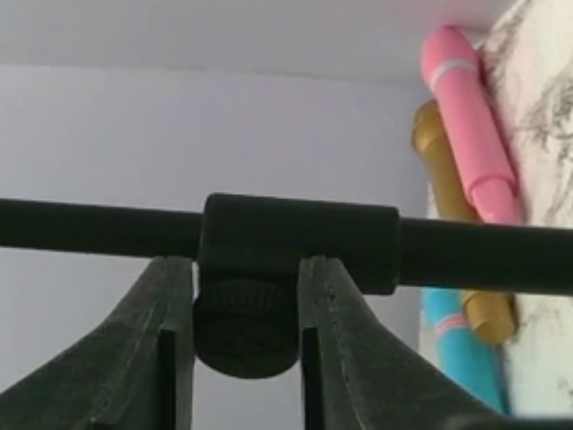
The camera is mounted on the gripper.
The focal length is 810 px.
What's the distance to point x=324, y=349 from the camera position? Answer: 9.8 cm
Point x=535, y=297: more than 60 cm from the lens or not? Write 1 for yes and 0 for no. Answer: 0
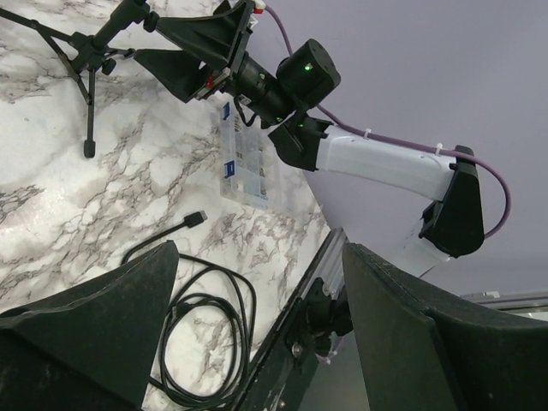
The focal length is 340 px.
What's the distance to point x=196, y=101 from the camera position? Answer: 60.0 cm
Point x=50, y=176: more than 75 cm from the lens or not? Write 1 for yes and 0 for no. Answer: 0
